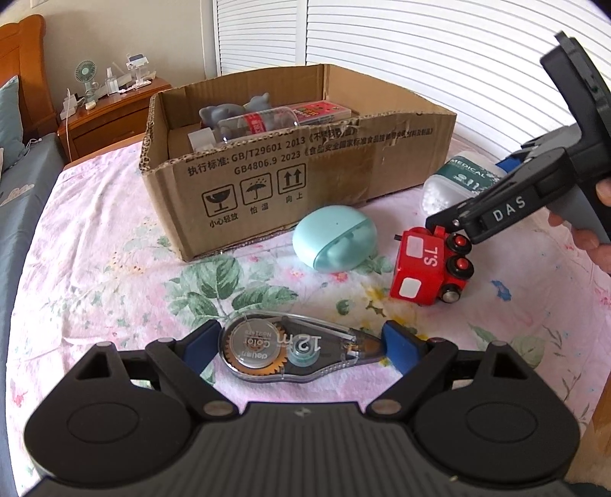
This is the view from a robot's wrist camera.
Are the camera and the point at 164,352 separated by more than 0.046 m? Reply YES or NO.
YES
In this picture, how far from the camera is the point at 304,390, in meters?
Somewhere near 0.134 m.
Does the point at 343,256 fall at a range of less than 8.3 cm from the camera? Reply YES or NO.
NO
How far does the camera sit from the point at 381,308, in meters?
I'd estimate 0.169 m.
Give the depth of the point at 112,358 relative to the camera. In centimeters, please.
About 7.3 cm from the camera.
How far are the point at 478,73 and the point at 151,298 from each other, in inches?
They're about 22.5 in apart.
